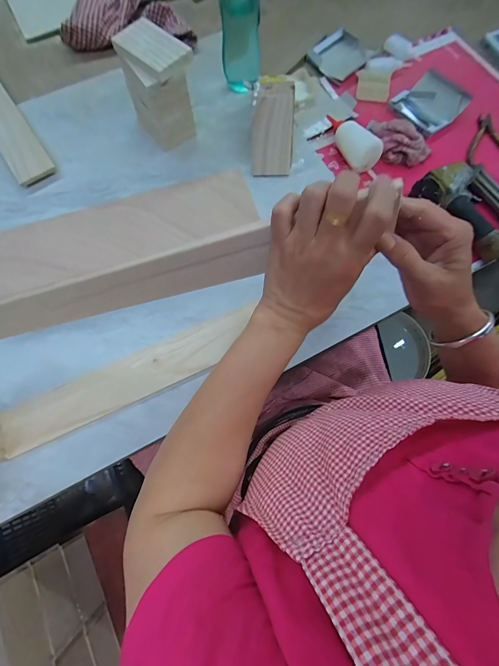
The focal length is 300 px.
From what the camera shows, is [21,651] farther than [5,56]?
No

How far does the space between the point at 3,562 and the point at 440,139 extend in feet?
4.931

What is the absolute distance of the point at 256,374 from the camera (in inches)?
11.06

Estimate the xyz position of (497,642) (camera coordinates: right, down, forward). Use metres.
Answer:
(0.090, 0.112, 0.108)

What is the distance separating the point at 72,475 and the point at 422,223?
544 millimetres

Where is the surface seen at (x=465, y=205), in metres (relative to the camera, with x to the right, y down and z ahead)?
(0.390, -0.230, 0.537)

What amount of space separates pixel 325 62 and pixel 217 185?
0.449 m

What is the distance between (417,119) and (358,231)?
655mm

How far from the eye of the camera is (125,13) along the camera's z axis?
0.723 metres

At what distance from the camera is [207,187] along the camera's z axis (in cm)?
58.0

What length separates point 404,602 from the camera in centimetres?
12.8

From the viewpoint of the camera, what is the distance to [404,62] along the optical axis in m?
0.706

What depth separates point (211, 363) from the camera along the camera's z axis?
0.478 metres

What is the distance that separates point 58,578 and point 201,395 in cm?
53.9

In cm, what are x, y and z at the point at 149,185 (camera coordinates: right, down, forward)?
(-20.2, -29.9, 60.3)

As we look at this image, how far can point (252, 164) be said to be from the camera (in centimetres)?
59.5

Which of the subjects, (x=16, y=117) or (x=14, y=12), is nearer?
(x=16, y=117)

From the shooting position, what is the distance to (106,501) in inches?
40.69

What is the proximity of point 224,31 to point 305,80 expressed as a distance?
20.5 cm

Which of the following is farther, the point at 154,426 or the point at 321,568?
the point at 154,426

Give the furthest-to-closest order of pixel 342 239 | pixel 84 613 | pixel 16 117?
pixel 16 117
pixel 84 613
pixel 342 239

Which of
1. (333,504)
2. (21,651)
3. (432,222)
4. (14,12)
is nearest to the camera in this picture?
(333,504)

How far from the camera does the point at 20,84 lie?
71.7 centimetres
